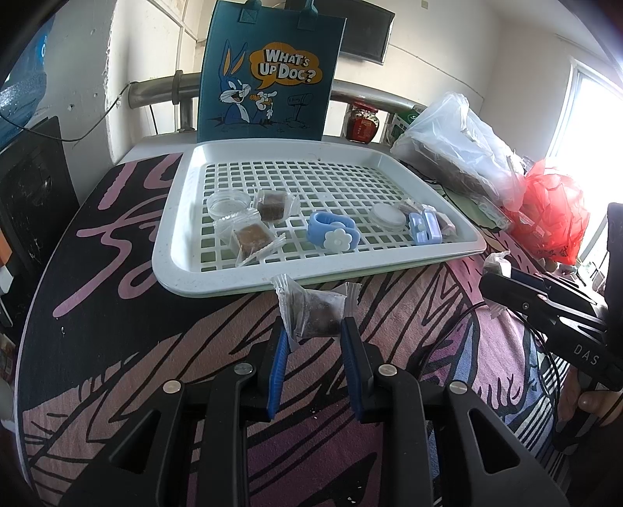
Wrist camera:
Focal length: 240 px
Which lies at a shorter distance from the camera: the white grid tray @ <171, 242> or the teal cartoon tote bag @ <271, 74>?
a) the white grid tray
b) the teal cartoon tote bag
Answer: a
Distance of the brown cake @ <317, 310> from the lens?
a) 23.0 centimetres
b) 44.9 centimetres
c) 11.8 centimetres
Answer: c
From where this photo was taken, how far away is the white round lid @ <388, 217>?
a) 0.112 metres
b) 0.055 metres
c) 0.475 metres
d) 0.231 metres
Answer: d
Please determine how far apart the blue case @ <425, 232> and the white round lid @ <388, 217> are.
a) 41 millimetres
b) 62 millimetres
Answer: a
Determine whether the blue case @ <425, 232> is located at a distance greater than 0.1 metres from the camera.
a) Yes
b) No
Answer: a
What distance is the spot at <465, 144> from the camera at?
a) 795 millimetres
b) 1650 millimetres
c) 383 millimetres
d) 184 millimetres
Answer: c
